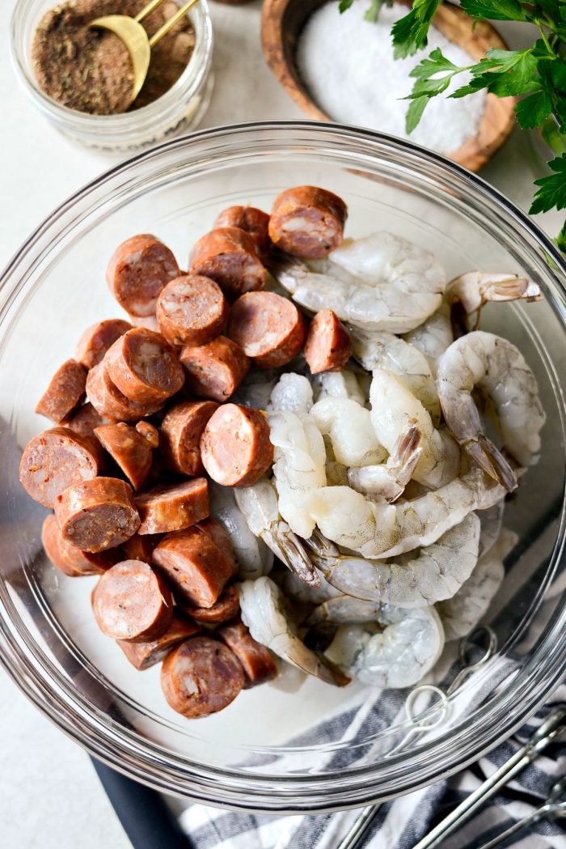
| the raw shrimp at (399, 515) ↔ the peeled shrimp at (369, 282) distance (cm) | 10 |
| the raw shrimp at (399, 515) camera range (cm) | 44 |
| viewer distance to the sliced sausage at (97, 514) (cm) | 44 |
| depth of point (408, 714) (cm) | 49 |
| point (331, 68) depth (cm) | 56 |
